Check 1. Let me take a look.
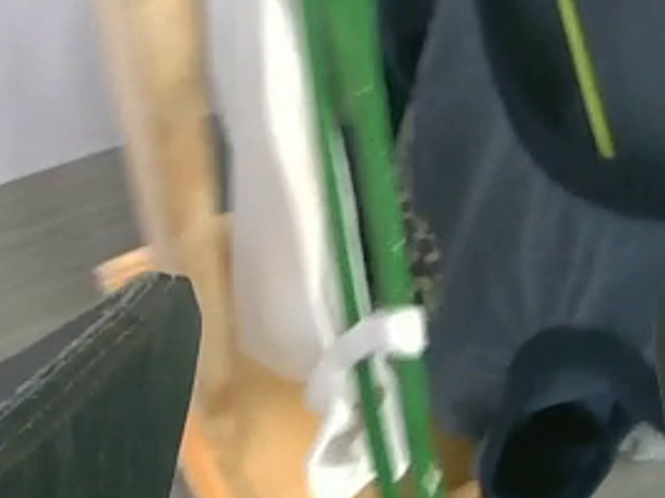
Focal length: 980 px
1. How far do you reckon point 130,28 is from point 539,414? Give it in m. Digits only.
0.266
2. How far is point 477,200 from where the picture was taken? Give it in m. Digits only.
0.402
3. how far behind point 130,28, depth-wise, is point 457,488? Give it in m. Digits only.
0.332
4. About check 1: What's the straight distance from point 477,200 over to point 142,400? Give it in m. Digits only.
0.290
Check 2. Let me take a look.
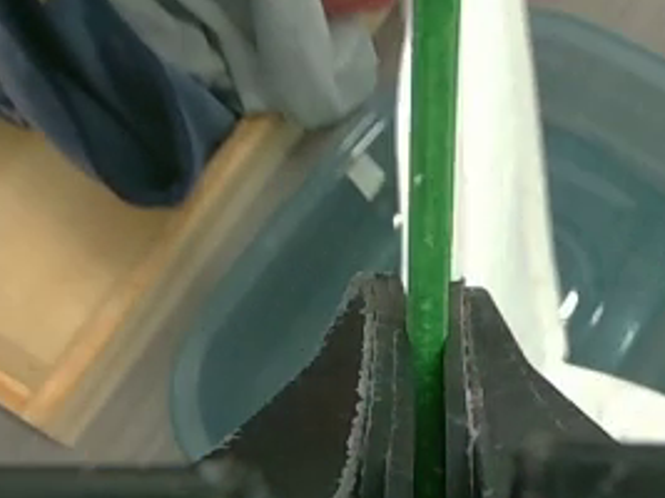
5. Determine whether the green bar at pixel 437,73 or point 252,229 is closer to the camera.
green bar at pixel 437,73
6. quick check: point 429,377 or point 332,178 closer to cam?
point 429,377
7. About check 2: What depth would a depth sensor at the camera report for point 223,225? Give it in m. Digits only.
0.642
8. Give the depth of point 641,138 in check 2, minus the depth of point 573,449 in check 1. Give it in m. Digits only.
0.193
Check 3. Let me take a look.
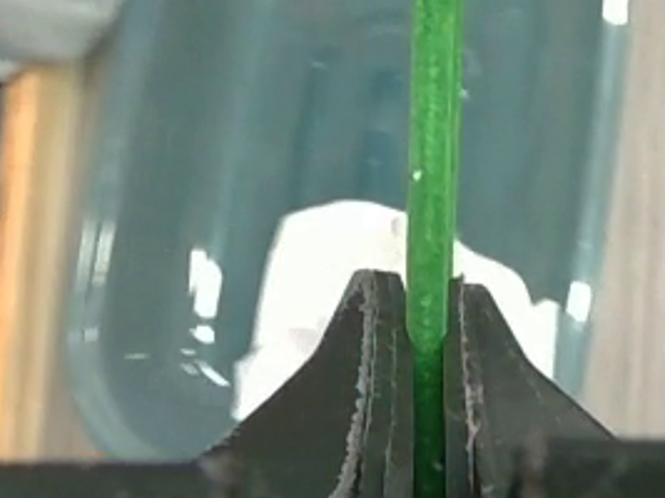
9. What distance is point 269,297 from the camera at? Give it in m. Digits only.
0.534
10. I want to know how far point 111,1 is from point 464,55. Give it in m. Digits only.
0.200
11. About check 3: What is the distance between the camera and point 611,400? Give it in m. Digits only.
0.511
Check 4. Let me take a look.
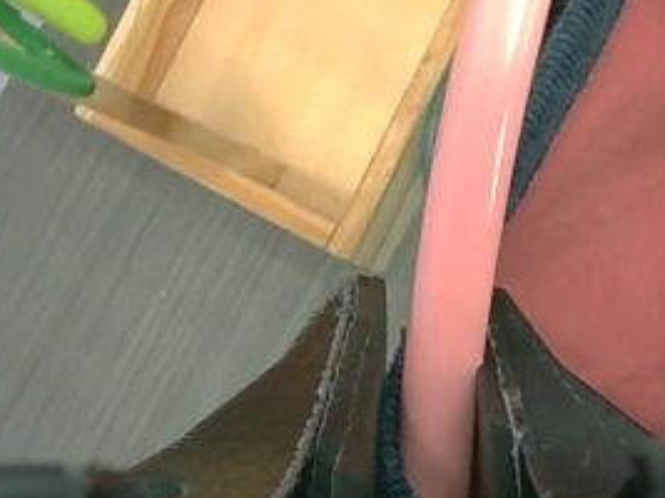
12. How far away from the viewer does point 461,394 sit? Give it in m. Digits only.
0.108
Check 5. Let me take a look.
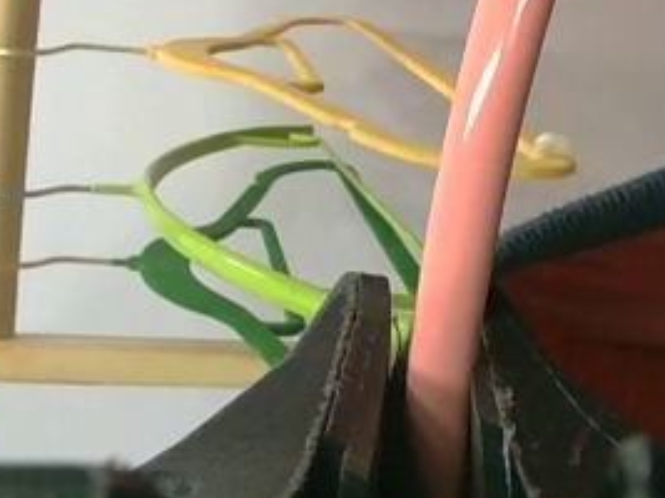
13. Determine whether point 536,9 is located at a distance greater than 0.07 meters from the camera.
yes
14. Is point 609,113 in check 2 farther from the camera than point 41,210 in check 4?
no
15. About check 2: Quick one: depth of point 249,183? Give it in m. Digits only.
0.651
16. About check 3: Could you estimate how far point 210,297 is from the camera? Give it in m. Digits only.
0.554
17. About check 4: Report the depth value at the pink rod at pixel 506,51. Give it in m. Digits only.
0.103
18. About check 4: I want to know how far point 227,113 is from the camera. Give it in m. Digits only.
0.673
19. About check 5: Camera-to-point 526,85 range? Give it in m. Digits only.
0.101
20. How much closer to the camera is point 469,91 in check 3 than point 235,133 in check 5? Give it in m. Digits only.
0.095
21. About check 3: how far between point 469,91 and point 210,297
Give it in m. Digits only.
0.184
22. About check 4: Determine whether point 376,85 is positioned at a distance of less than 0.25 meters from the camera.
no
